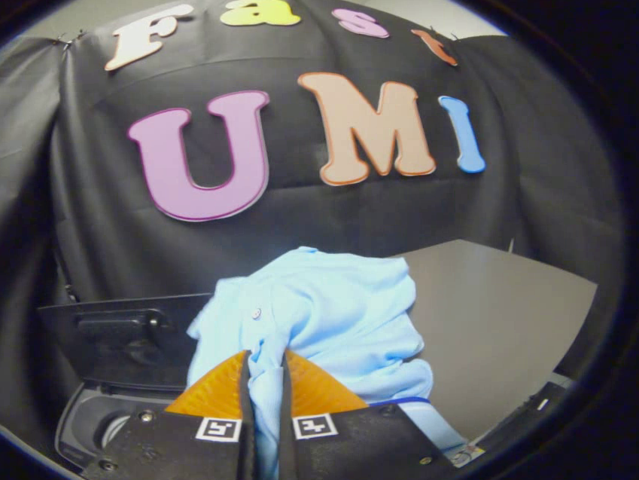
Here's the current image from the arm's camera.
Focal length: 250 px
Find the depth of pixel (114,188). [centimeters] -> About 36.8 cm
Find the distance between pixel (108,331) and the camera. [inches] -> About 9.0 in
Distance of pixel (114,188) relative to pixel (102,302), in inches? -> About 11.8 in
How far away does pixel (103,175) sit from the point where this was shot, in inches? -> About 13.7 in
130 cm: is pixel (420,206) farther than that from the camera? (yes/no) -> No
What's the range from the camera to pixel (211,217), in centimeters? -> About 45.1 cm
